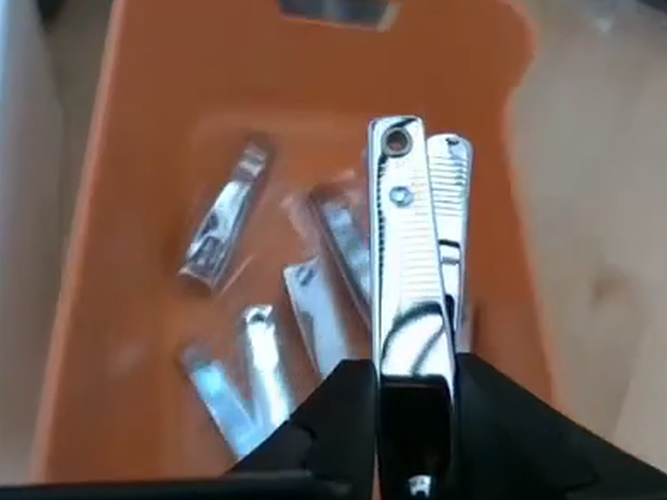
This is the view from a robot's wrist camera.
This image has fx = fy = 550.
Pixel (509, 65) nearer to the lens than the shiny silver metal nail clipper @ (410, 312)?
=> No
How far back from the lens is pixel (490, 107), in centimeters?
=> Around 21.9 cm.
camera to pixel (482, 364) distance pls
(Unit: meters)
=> It's 0.098 m away.
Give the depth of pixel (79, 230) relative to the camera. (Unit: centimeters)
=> 14.1 cm, roughly.
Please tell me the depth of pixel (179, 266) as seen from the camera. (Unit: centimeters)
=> 21.5 cm, roughly.
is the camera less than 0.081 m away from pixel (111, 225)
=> No
